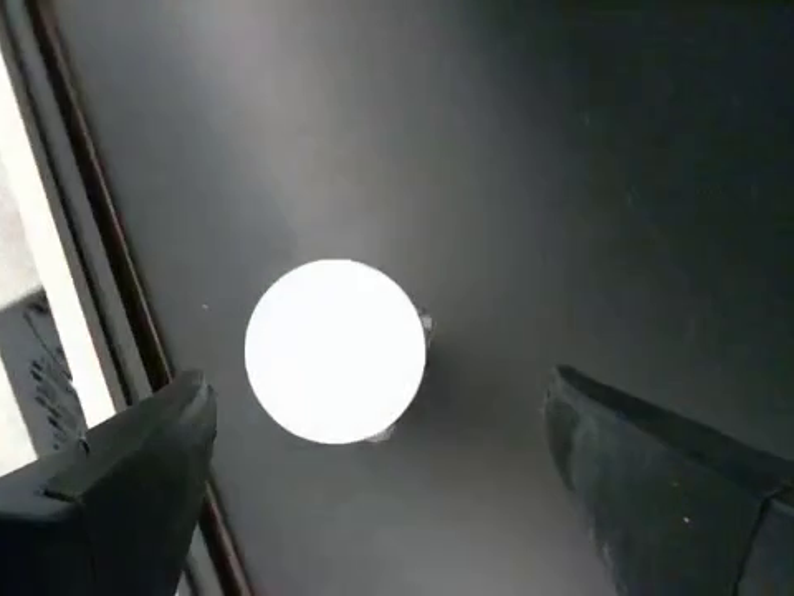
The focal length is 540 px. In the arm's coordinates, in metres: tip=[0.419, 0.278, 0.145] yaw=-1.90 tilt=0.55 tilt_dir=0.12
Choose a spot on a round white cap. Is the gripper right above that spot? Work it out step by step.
Round white cap: at (334, 351)
Where the gripper would land: (393, 394)
Gap right in the image ≈ -0.014 m
Gap up in the image ≈ 0.010 m
Image right, in the arm's axes = (cos(yaw), sin(yaw)) = (cos(-1.90), sin(-1.90)) = (-0.323, -0.946)
Image up, in the arm's axes = (-sin(yaw), cos(yaw)) = (0.946, -0.323)
Move = gap right × image right + gap up × image up = -0.014 × (-0.323, -0.946) + 0.010 × (0.946, -0.323) = (0.014, 0.010) m
Target = tip + move = (0.419, 0.278) + (0.014, 0.010) = (0.433, 0.288) m
Length of the move = √(0.014² + 0.010²) = 0.017 m
Lined up (within 0.02 m)? 0.017 < 0.02, so yes
